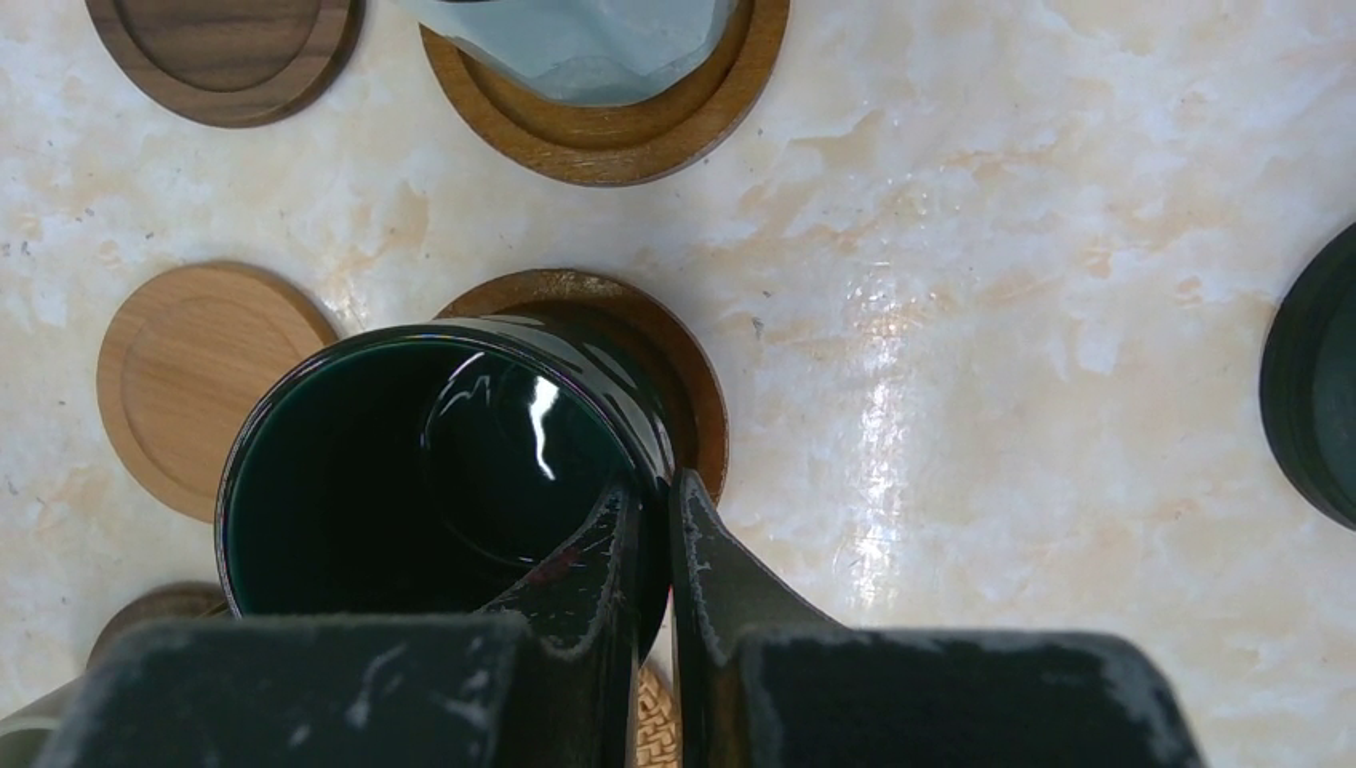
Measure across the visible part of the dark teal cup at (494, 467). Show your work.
Actual size ≈ 8.2 cm
Endpoints: (233, 445), (667, 483)
Size in pixels = √((667 − 233)² + (483 − 445)²) = 436 px
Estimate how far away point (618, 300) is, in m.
0.213
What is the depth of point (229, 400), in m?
0.233
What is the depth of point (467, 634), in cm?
3.3
